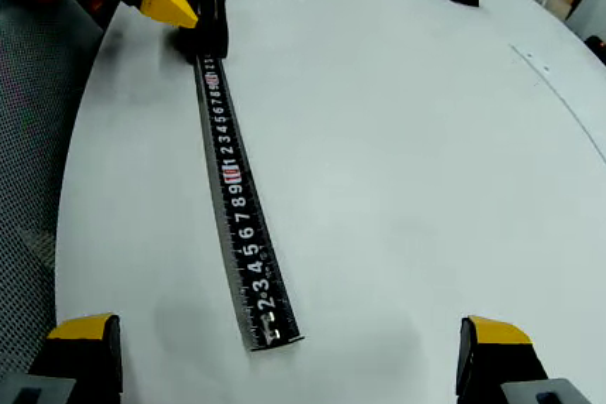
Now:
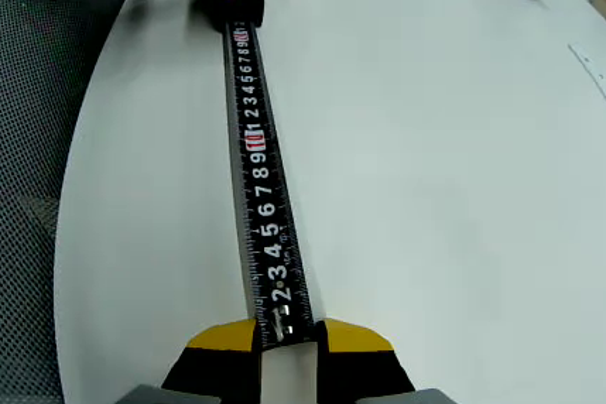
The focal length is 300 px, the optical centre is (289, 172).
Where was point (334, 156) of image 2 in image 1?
[298, 165]
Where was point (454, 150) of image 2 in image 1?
[405, 151]
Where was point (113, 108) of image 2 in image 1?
[101, 137]
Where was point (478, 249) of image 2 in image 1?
[436, 232]
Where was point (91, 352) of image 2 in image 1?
hidden
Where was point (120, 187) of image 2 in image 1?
[113, 206]
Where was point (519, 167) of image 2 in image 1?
[469, 159]
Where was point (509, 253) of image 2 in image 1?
[467, 234]
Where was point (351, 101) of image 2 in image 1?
[310, 118]
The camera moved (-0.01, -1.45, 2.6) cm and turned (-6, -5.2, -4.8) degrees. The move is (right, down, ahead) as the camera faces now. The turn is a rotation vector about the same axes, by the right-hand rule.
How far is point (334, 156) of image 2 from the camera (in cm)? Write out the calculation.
Same point in image 1: (298, 165)
Lens distortion: small
With the camera's turn undone = (298, 165) rotated by (6, 5.2, 4.8) degrees = (327, 135)
Disparity in y = 135 - 156 = -21 px
Pixels from centre = 135 - 172 = -37 px
Depth = (focal length * move down - pixels from centre * move ahead) / disparity = (300 * (-1.45) - (-37) * 2.6) / (-21) = (-435 - (-96.2)) / (-21) = -338.8 / (-21) = 16.1 cm
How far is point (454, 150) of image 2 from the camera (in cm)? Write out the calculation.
Same point in image 1: (405, 151)
Lens distortion: too large to triangulate
Depth: about 17.3 cm
